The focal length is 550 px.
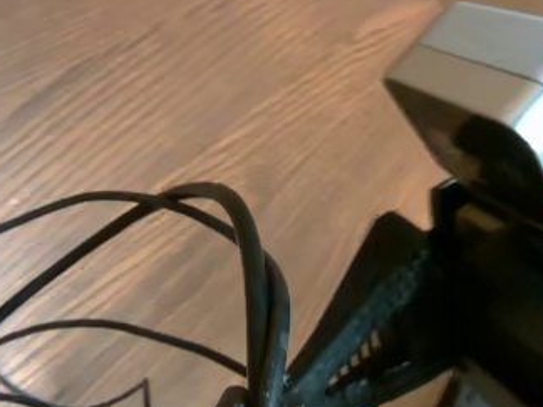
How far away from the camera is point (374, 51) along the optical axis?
2.365ft

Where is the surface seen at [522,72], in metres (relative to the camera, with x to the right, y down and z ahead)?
(0.045, -0.024, 0.099)

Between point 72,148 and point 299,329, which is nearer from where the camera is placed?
point 72,148

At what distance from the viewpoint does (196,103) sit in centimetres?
52.1

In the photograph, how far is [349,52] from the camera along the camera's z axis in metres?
0.688

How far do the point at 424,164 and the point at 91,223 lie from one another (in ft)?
1.471

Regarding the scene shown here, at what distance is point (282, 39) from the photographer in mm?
621

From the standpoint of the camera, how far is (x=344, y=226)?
585 millimetres

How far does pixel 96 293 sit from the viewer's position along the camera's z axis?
0.406 m

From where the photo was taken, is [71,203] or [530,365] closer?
[530,365]

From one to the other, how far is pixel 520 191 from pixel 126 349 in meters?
0.348

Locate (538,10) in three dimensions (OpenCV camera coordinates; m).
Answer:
(0.391, -0.282, 0.802)

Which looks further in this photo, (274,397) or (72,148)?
(72,148)

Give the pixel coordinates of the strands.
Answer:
(263,315)

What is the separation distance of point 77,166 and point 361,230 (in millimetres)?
308

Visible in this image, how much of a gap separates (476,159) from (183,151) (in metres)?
0.392

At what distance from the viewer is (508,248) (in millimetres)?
148

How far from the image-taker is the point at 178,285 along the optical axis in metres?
0.449
